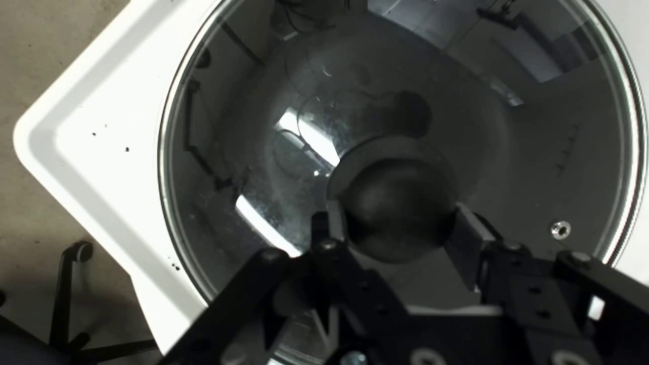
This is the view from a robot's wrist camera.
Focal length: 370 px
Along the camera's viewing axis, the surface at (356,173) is 16.1 centimeters out.
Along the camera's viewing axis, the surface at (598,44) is 18.6 centimeters out.
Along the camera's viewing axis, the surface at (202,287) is 22.0 centimeters out.
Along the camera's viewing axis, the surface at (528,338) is 7.8 centimeters out.
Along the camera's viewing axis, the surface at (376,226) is 15.6 centimeters out.
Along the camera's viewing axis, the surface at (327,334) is 11.9 centimeters out.
